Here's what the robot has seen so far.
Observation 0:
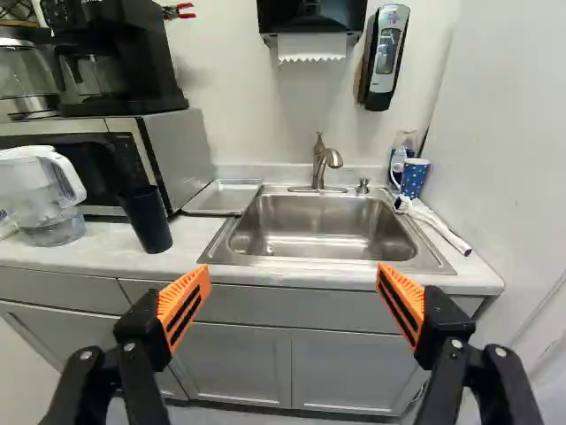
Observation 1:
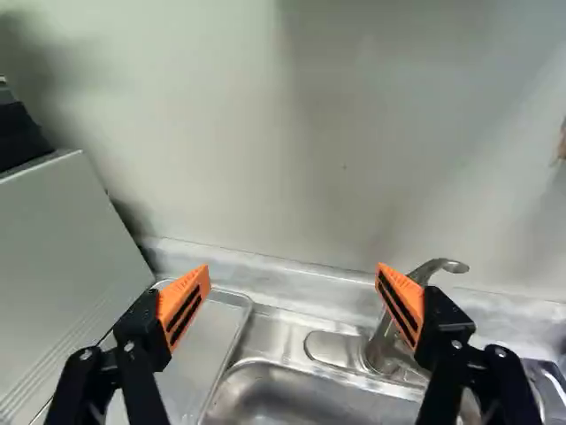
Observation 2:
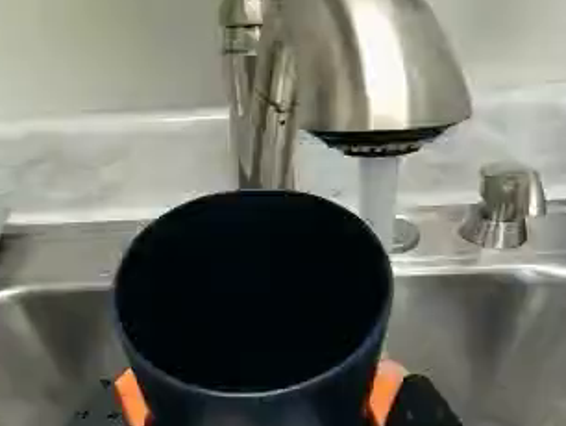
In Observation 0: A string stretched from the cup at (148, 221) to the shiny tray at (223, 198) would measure 32.8 cm.
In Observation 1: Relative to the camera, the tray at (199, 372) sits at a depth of 33.4 cm.
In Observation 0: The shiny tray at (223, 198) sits 78.6 cm from the camera.
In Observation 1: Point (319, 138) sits 26.9 cm from the camera.
